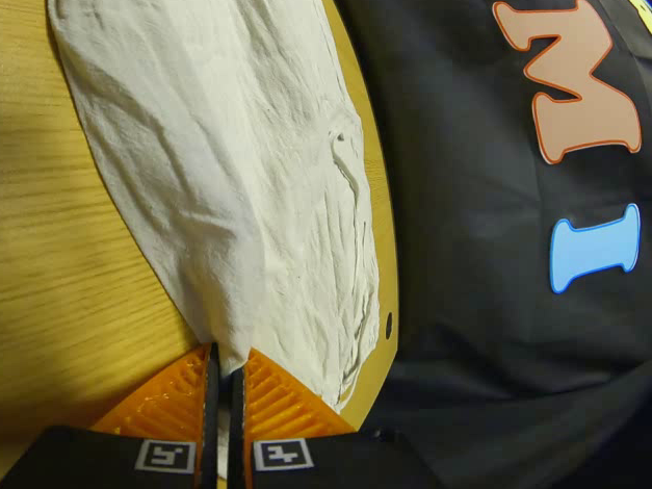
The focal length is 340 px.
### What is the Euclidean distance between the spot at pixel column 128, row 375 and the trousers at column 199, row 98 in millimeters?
~118 mm.

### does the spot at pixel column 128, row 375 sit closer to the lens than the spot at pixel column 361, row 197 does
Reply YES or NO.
YES.

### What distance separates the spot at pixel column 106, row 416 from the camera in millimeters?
~69 mm.

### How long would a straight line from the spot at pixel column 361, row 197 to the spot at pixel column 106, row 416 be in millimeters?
~333 mm.

